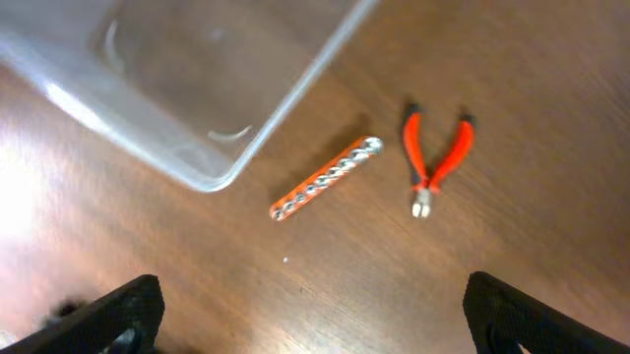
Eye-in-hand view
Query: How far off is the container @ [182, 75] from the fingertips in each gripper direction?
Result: left 0.12m, up 0.03m, forward 0.23m
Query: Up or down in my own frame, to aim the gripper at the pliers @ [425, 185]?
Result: down
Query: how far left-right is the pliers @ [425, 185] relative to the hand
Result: right 0.11m
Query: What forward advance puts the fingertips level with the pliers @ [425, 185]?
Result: around 0.21m
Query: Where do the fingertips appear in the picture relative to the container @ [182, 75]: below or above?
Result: below
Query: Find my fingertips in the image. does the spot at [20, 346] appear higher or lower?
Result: lower
